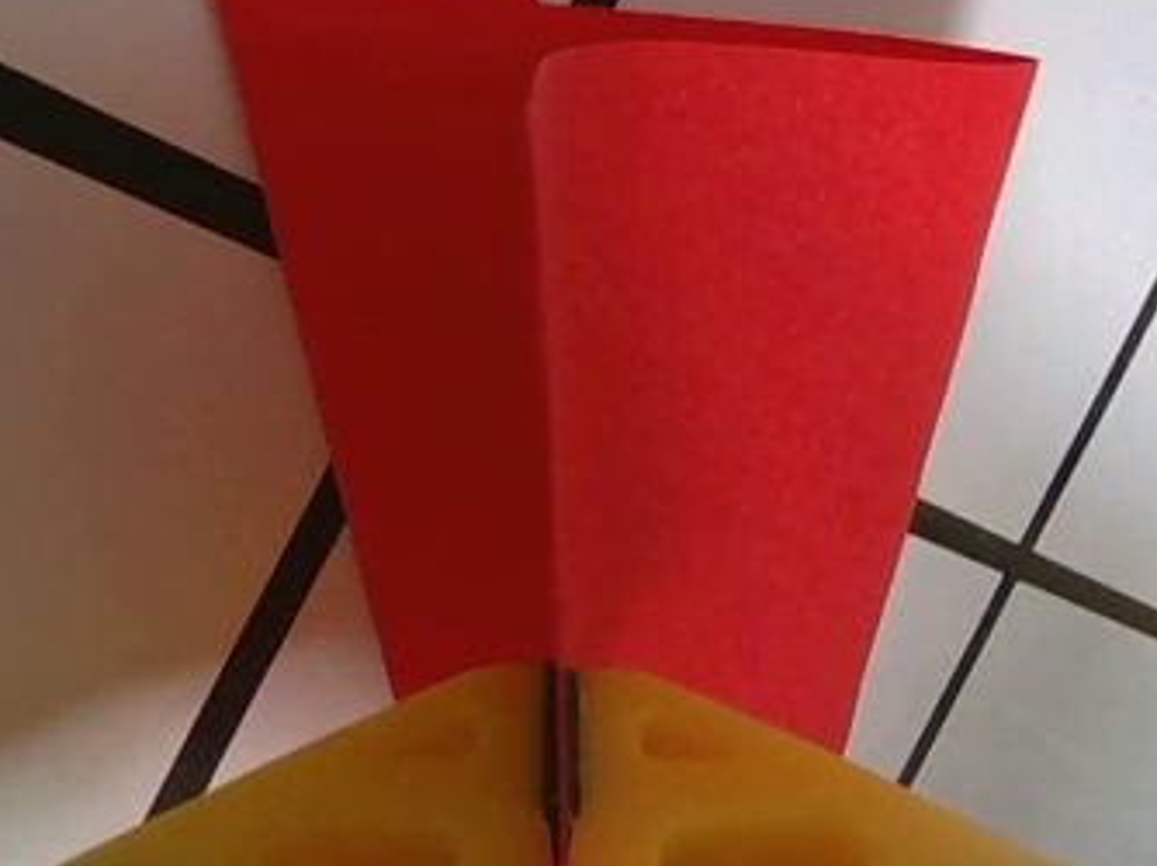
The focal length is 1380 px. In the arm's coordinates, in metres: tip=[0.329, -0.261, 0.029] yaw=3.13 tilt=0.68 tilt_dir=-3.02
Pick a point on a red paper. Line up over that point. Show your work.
Red paper: pixel (628, 271)
Where the gripper would land: (443, 632)
Error right in the picture ≈ 0.015 m
Error up in the picture ≈ 0.027 m
Picture right, in the arm's axes = (cos(yaw), sin(yaw)) = (cos(3.13), sin(3.13)) = (-1.000, 0.012)
Picture up, in the arm's axes = (-sin(yaw), cos(yaw)) = (-0.012, -1.000)
Move = error right × picture right + error up × picture up = 0.015 × (-1.000, 0.012) + 0.027 × (-0.012, -1.000) = (-0.015, -0.027) m
New position = tip + move = (0.329, -0.261) + (-0.015, -0.027) = (0.314, -0.288) m
Length of the move = √((-0.015)² + (-0.027)²) = 0.031 m
Lined up before moving (within 0.02 m)? 0.031 ≥ 0.02, so no
